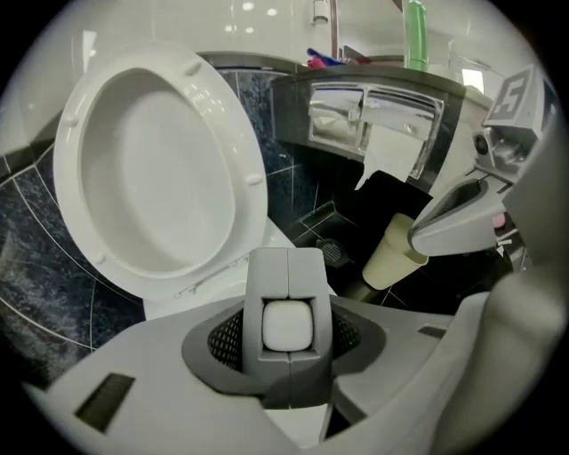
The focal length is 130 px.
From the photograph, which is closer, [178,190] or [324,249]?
[178,190]

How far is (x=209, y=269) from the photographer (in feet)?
0.782

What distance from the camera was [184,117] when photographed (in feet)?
0.437

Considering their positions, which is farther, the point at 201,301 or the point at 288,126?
the point at 288,126

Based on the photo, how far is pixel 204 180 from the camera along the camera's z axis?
0.200 m

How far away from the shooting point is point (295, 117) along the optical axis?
0.355 metres

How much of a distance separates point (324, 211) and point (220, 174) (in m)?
0.940

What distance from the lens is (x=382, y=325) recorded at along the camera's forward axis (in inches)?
1.76

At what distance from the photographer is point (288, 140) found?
433 millimetres

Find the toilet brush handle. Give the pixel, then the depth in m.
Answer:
(287, 327), 0.065 m

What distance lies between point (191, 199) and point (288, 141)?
390 mm

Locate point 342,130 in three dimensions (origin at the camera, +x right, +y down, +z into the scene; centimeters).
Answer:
(14.6, -23.0, 26.6)

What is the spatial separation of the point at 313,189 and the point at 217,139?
0.750m

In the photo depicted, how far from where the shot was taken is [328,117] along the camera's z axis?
0.271 m

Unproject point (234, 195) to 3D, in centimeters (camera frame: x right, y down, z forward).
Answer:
(-7.1, -4.5, 19.1)

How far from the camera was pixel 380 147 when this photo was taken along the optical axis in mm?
208

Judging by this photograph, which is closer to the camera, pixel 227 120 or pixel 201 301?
pixel 227 120

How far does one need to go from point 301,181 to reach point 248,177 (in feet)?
1.839
